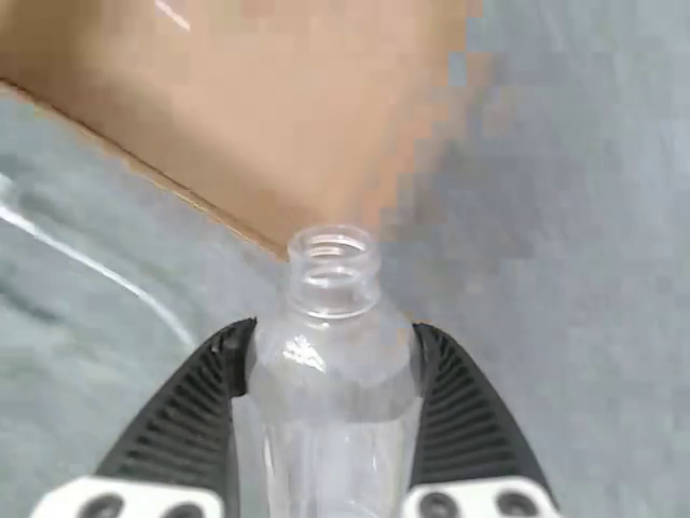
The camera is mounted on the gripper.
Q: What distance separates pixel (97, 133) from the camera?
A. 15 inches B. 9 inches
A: B
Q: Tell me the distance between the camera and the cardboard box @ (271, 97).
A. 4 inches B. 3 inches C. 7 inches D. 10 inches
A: D
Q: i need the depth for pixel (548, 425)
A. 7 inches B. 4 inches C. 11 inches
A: C
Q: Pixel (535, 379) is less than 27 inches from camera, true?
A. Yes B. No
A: A
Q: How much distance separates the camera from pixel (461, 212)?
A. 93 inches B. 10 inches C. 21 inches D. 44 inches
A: B
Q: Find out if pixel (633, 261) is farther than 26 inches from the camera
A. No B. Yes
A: A
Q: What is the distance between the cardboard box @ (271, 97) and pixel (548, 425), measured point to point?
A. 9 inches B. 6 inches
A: A
